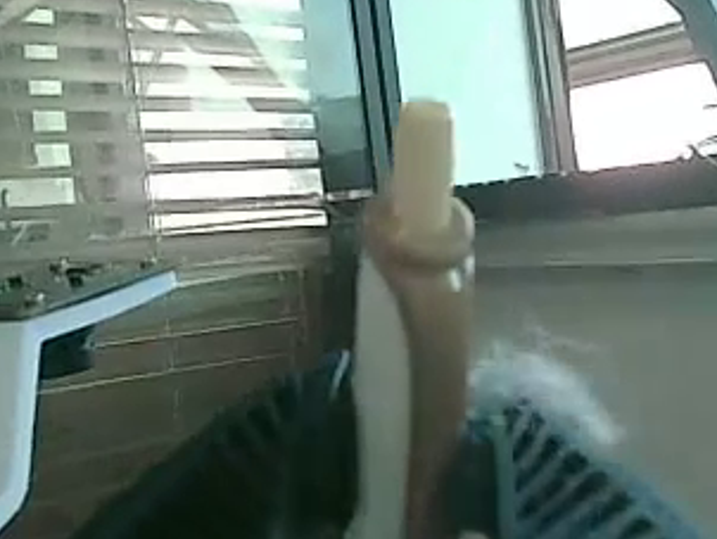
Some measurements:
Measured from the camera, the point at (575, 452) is 11 centimeters away.
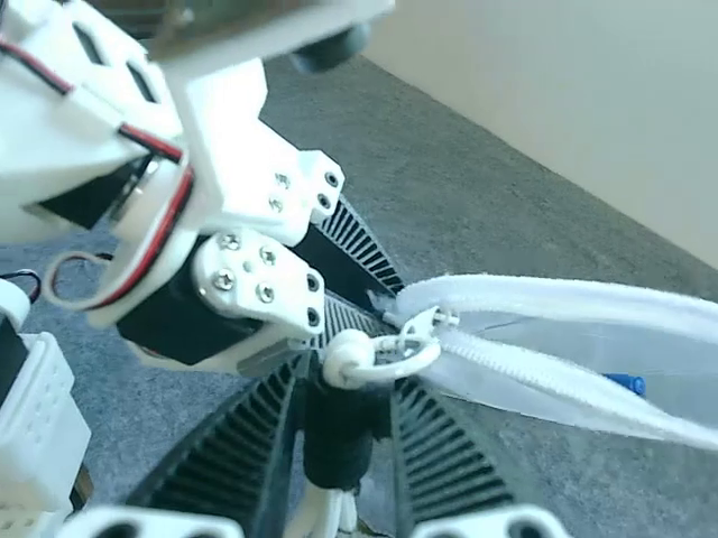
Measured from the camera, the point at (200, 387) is 31 centimeters away.
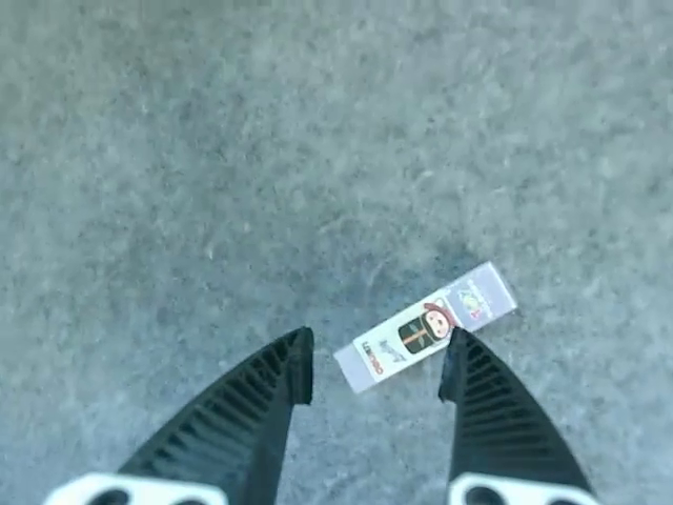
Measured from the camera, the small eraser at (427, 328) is 15 centimeters away.
